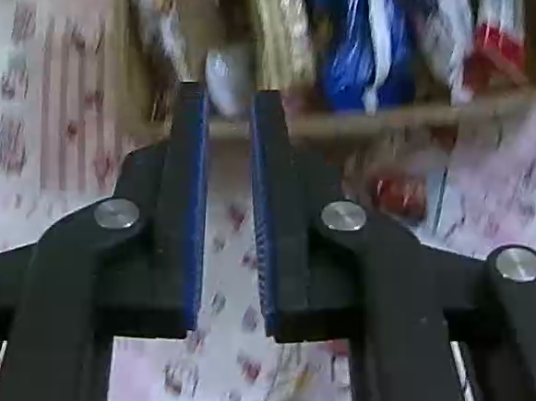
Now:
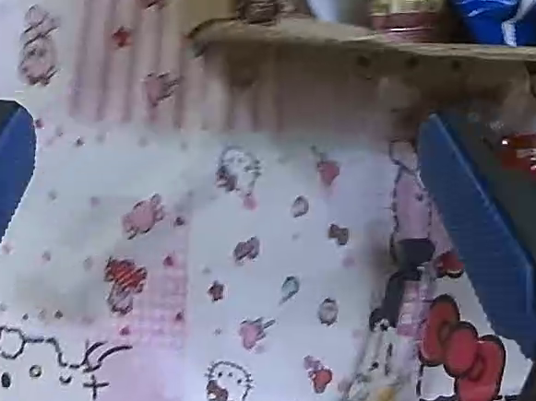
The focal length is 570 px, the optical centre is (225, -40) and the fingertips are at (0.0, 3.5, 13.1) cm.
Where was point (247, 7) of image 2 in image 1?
[161, 100]
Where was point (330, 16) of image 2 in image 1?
[227, 99]
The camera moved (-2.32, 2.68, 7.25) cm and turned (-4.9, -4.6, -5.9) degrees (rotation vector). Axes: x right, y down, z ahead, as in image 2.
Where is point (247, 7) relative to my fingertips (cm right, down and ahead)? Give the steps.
Match in image 1: (161, 100)
Lens distortion: small
With the camera's turn undone = (161, 100) rotated by (4.9, 4.6, 5.9) degrees = (196, 44)
Shift in x = 196 - 247 = -51 px
Pixels from centre = 196 - 225 = -29 px
Depth = (focal length · move right - pixels from centre · move ahead) / shift = (570 · (-2.32) - (-29) · 7.25) / (-51) = (-1322.4 - (-210.25)) / (-51) = -1112.15 / (-51) = 21.8 cm
Right of the camera = (x - centre x) · depth / focal length = (247 - 225) · 21.8 / 570 = 0.8 cm
Down from the camera = (y - centre y) · depth / focal length = (7 - (-40)) · 21.8 / 570 = 1.8 cm
Offset = (right, down, depth) - fingertips = (0.8, 1.8, 21.8) - (0.0, 3.5, 13.1) = (0.8, -1.7, 8.7) cm
Between the fingers? no
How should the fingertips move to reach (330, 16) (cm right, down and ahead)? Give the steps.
Match in image 1: (227, 99)
Lens distortion: small
With the camera's turn undone = (227, 99) rotated by (4.9, 4.6, 5.9) degrees = (261, 50)
Shift in x = 261 - 330 = -69 px
Pixels from centre = 261 - 225 = 36 px
Depth = (focal length · move right - pixels from centre · move ahead) / shift = (570 · (-2.32) - 36 · 7.25) / (-69) = (-1322.4 - 261) / (-69) = -1583.4 / (-69) = 22.9 cm
Right of the camera = (x - centre x) · depth / focal length = (330 - 225) · 22.9 / 570 = 4.2 cm
Down from the camera = (y - centre y) · depth / focal length = (16 - (-40)) · 22.9 / 570 = 2.2 cm
Offset = (right, down, depth) - fingertips = (4.2, 2.2, 22.9) - (0.0, 3.5, 13.1) = (4.2, -1.3, 9.8) cm
Between the fingers? no
